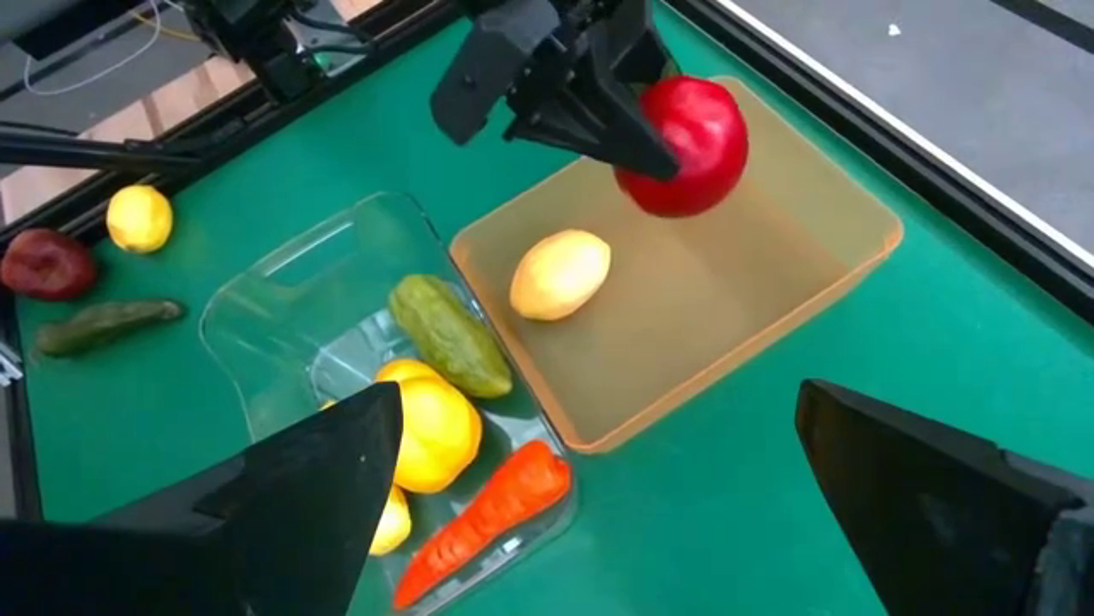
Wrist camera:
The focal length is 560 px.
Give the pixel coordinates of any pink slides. no pink slides in view
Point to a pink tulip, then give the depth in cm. no pink tulip visible
